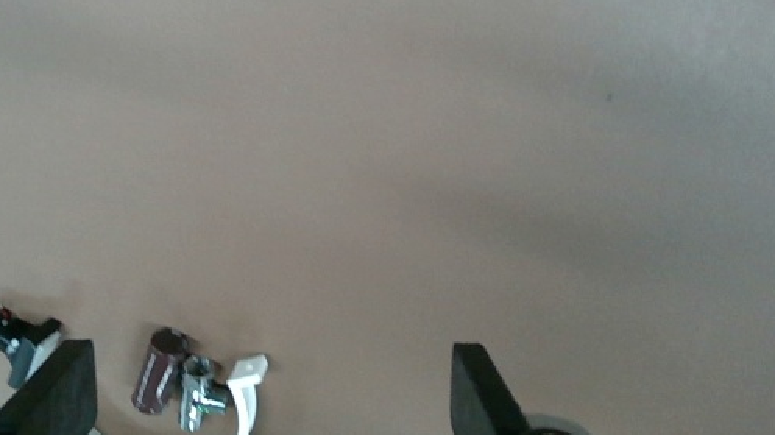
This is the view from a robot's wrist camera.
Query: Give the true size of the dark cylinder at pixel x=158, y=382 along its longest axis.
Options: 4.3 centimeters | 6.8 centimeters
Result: 6.8 centimeters
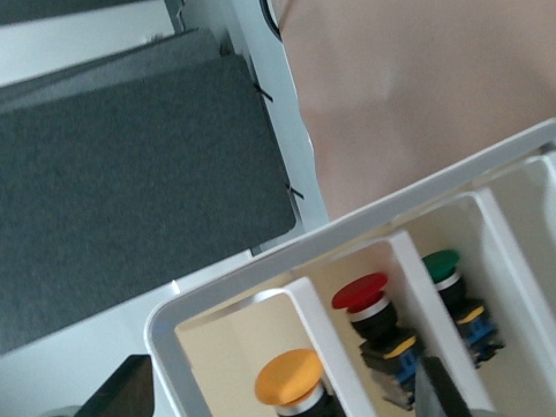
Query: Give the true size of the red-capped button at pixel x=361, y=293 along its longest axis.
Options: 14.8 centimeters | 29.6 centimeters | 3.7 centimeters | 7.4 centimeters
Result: 3.7 centimeters
